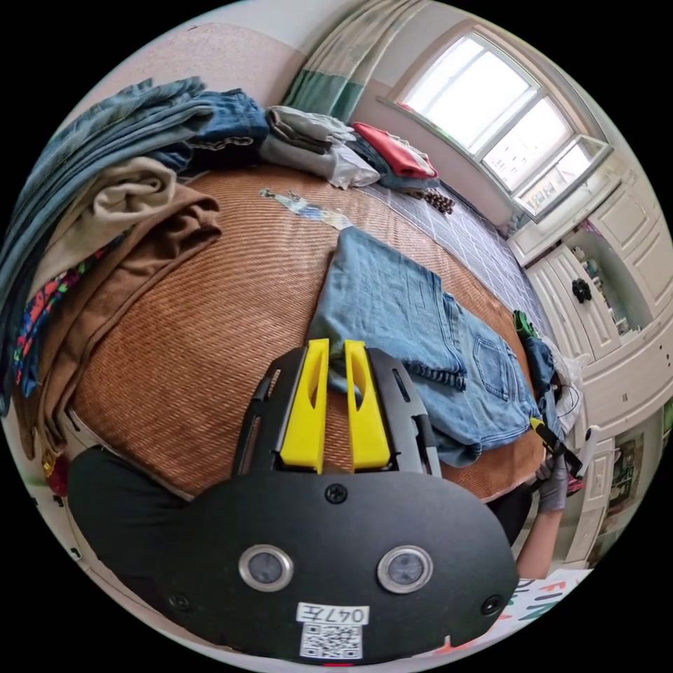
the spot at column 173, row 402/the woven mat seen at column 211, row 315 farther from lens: The woven mat seen at column 211, row 315
